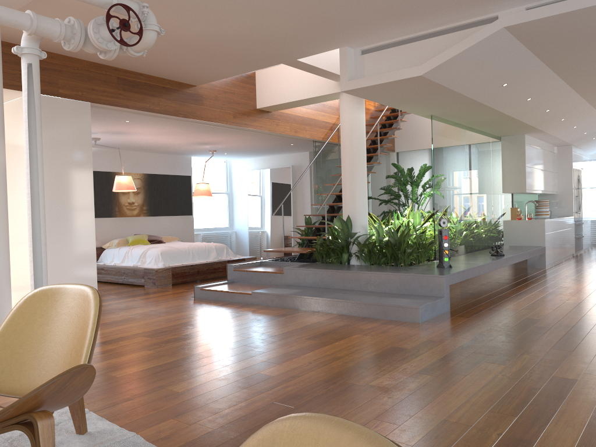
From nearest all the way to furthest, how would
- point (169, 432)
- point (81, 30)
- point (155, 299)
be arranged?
point (169, 432), point (81, 30), point (155, 299)

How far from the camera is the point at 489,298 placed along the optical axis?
5918 mm

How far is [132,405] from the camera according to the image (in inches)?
113

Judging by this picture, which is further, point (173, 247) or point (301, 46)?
point (173, 247)

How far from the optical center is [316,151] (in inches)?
348

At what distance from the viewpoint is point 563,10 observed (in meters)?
3.99

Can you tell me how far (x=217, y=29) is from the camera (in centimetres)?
462

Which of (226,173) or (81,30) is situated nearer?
(81,30)

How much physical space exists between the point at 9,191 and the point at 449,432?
488 cm

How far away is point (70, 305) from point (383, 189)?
797 centimetres

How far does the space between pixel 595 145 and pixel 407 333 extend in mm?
9373

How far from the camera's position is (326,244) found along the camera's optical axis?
668cm

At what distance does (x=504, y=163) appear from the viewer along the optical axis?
8.96 metres

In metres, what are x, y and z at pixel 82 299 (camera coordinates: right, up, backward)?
(-0.98, -0.35, -2.35)

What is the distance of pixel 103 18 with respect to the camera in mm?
3357

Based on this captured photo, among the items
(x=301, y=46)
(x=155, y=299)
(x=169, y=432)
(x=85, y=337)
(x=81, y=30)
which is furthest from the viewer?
(x=155, y=299)

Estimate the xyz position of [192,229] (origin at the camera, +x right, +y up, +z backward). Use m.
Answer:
(-2.27, -0.13, -11.15)

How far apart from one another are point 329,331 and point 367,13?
2.74 m

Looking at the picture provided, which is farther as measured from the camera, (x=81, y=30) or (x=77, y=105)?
(x=77, y=105)

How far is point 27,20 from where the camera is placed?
311 cm

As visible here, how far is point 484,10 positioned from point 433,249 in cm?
339

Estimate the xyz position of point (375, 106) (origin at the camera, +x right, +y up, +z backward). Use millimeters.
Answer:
(1525, 2308, -10210)

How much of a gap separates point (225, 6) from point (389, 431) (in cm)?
335
